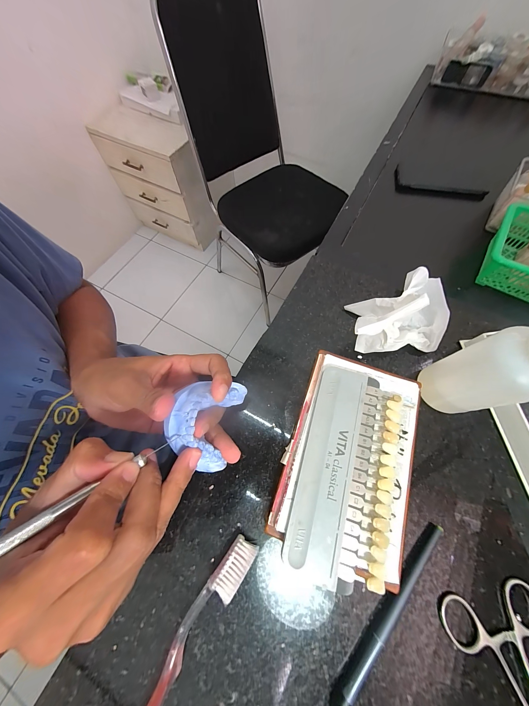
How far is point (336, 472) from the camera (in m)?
0.168
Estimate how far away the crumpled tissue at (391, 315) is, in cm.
22.5
